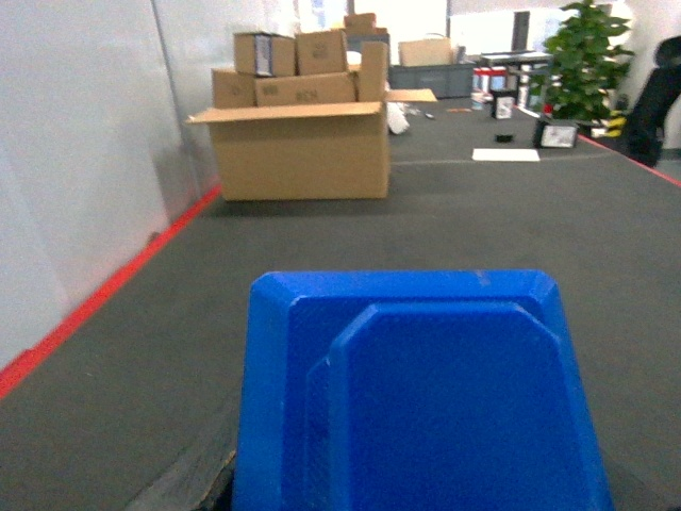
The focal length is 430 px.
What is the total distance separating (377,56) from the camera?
3.334ft

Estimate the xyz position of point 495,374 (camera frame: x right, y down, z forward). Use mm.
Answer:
(21, 16, 64)

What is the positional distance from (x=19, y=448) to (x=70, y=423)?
5.1 cm

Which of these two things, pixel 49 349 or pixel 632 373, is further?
pixel 49 349

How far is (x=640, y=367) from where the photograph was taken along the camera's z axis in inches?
21.45

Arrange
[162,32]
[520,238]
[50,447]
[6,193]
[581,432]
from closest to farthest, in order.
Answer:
[581,432] < [50,447] < [6,193] < [520,238] < [162,32]

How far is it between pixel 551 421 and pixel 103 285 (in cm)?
93.0

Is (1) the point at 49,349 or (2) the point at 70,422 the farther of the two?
(1) the point at 49,349

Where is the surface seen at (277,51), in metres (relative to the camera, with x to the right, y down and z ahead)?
(-0.182, -0.534, 1.061)

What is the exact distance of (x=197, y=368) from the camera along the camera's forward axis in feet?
1.954

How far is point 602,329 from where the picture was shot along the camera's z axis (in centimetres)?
61.7

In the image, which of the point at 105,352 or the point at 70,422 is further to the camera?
the point at 105,352

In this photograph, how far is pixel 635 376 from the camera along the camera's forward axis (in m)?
0.532

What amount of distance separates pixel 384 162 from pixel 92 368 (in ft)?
2.662

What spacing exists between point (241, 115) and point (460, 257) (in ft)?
1.962

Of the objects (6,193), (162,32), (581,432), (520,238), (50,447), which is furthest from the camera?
(162,32)

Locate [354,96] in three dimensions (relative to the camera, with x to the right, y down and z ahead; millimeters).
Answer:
(11, -426, 1072)

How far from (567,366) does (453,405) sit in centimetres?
1.8

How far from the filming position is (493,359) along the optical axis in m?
0.064

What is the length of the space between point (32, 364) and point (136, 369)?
0.170 meters

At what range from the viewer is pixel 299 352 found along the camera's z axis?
0.064 metres

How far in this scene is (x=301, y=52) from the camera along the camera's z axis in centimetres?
106.3

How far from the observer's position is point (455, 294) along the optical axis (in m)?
0.067
